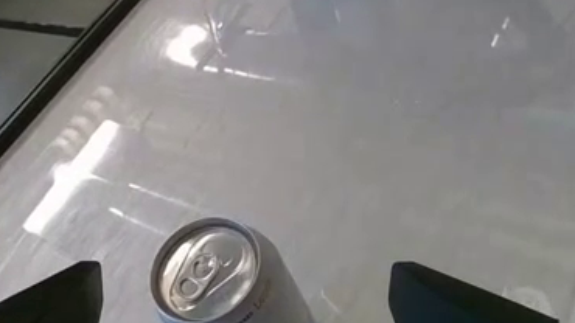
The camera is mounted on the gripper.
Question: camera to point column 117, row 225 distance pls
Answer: It's 42 cm away.

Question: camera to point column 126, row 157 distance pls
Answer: It's 48 cm away.

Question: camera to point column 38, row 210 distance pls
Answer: It's 46 cm away.

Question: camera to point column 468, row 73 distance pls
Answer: It's 42 cm away.

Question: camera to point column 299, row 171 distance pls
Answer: It's 41 cm away.

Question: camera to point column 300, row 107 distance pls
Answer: It's 45 cm away.

